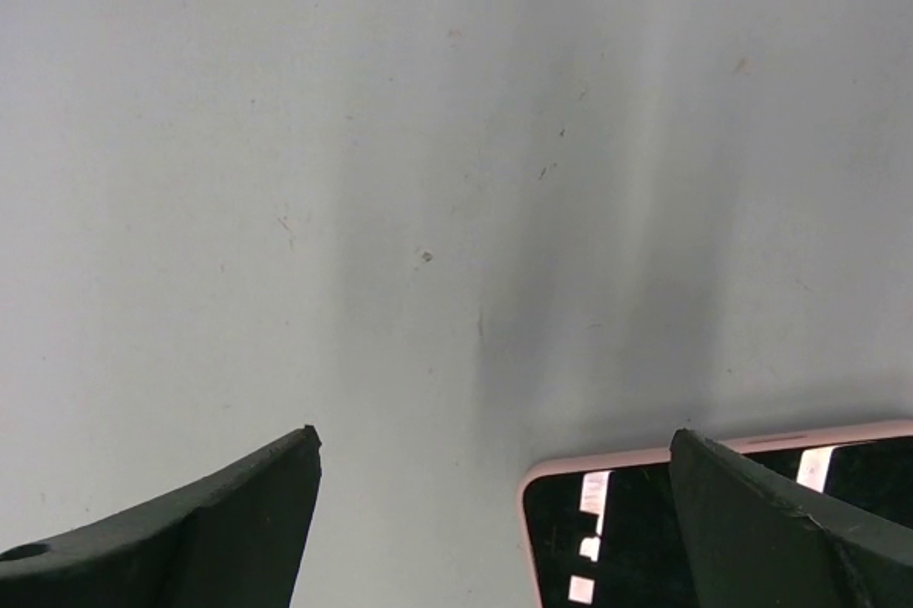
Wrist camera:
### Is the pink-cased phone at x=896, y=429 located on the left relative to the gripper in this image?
no

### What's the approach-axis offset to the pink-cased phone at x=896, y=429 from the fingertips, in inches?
about 1.3 inches

